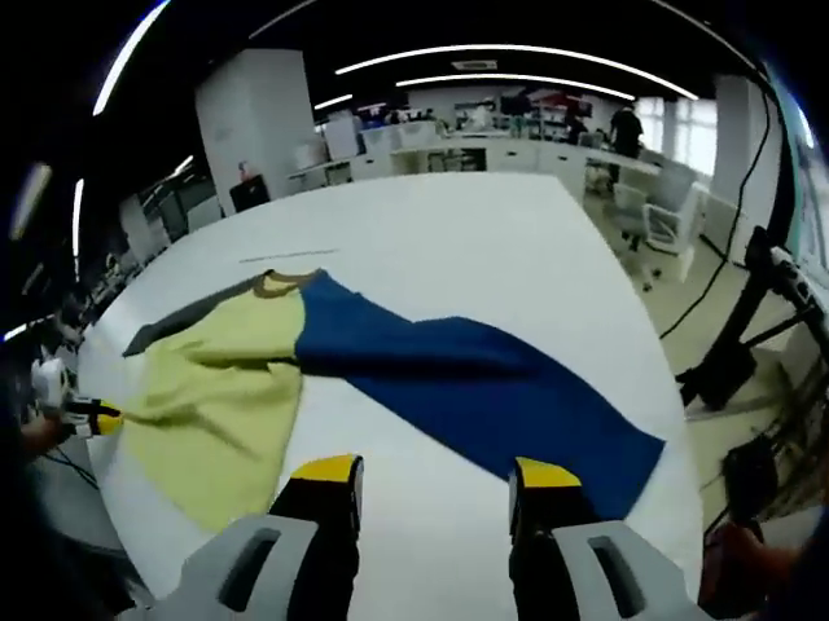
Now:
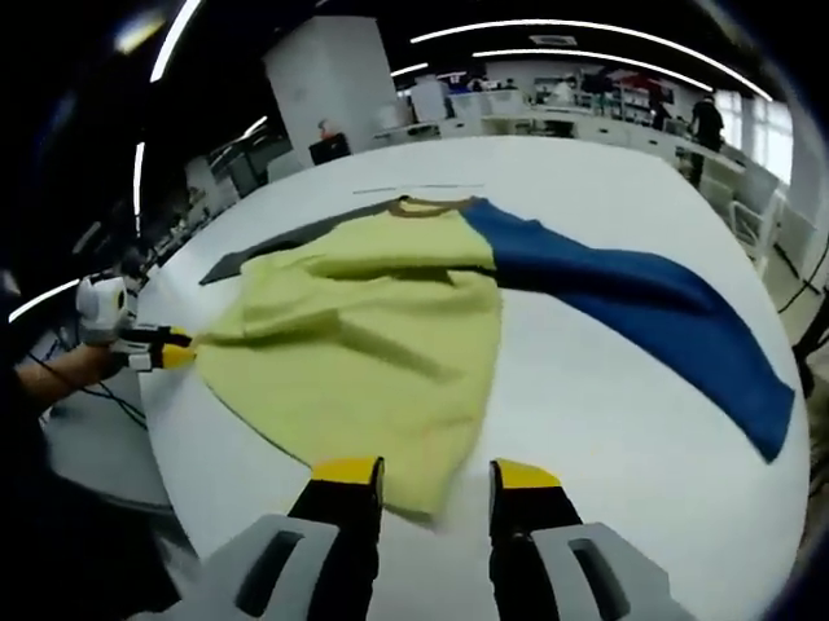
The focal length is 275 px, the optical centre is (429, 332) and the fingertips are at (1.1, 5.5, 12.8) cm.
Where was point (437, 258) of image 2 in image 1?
[260, 351]
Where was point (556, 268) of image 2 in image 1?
[346, 354]
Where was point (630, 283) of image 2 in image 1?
[417, 361]
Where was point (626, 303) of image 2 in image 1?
[415, 379]
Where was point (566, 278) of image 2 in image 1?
[356, 363]
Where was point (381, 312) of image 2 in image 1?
[222, 404]
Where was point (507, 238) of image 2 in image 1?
[320, 321]
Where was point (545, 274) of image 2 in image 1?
[337, 361]
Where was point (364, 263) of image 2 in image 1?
[218, 355]
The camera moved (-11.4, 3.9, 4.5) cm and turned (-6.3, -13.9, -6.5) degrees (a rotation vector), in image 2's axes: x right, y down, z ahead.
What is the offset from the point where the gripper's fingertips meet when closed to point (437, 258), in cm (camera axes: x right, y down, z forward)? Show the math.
In image 1: (260, 351)
Lens distortion: too large to triangulate
Depth ~ 22.9 cm
Right of the camera ~ 0.6 cm
Down from the camera ~ -6.4 cm
From the fingertips = (right, down, depth) - fingertips = (0.6, -6.4, 22.9) - (1.1, 5.5, 12.8) = (-0.5, -11.9, 10.1) cm
Between the fingers? no
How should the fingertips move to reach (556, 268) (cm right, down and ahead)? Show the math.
In image 1: (346, 354)
Lens distortion: too large to triangulate
Depth ~ 19.4 cm
Right of the camera ~ 9.8 cm
Down from the camera ~ -5.0 cm
From the fingertips = (right, down, depth) - fingertips = (9.8, -5.0, 19.4) - (1.1, 5.5, 12.8) = (8.7, -10.5, 6.6) cm
Between the fingers? no
